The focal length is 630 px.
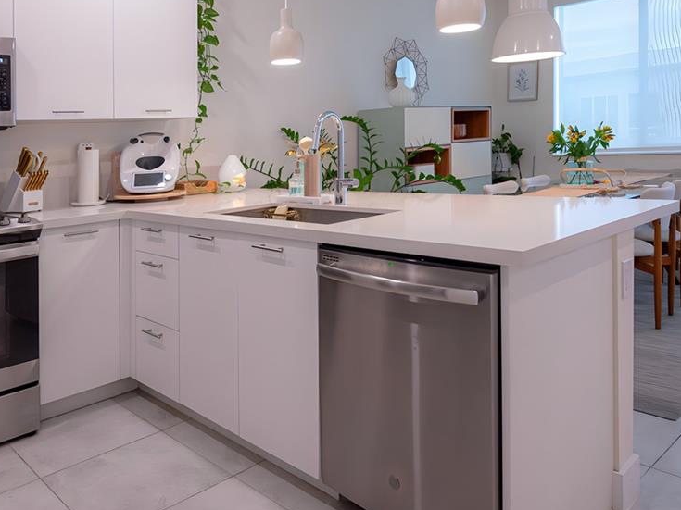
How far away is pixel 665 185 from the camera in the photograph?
13.8 feet

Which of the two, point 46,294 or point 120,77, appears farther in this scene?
point 120,77

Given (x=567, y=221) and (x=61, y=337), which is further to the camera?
(x=61, y=337)

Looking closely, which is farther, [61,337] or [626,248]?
[61,337]

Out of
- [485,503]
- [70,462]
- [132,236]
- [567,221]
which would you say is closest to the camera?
[485,503]

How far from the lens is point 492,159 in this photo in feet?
21.9

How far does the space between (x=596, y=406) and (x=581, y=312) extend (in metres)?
0.32

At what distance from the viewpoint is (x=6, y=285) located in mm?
2434

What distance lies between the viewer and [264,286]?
2213 mm

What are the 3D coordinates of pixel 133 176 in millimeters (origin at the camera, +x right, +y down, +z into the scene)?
(-1108, -423, 3257)

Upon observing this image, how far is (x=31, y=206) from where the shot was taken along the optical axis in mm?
2788

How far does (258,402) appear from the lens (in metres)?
2.31

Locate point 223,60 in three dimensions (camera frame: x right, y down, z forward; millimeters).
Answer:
(-794, -1310, 4093)

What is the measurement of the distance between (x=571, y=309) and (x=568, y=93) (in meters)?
5.13

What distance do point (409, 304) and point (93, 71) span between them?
7.13 feet

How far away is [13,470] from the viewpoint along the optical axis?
2.35 m

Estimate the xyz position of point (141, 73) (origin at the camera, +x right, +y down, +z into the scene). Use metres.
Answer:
(-1.06, -0.96, 3.20)

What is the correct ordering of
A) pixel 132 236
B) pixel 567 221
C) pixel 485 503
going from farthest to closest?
pixel 132 236 → pixel 567 221 → pixel 485 503

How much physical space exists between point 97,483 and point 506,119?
5.70 metres

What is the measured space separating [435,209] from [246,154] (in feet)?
7.27

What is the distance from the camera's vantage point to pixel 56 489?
223 cm

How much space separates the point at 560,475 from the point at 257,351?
102cm

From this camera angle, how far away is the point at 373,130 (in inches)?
206
